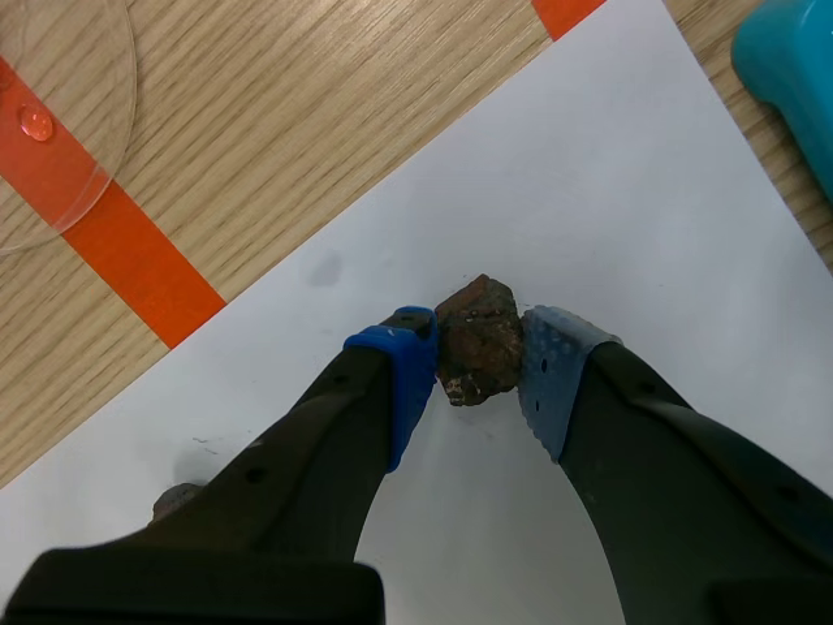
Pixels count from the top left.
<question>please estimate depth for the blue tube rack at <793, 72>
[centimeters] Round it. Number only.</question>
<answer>10</answer>
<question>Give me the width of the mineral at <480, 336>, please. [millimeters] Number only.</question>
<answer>21</answer>
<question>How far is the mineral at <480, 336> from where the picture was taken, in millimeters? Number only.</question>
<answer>129</answer>
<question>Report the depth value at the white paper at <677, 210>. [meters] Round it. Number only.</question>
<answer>0.12</answer>
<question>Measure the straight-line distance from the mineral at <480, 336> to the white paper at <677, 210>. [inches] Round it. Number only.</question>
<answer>2</answer>
